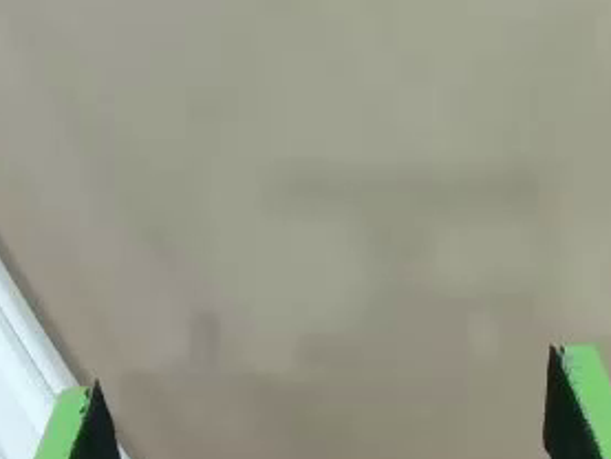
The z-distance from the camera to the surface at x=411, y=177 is 245 mm.
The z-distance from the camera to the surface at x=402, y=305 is 244 mm.
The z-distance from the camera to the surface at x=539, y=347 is 238 mm.
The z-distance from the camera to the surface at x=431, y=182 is 244 mm.
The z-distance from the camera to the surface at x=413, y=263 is 244 mm.
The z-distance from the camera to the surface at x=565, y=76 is 239 mm.
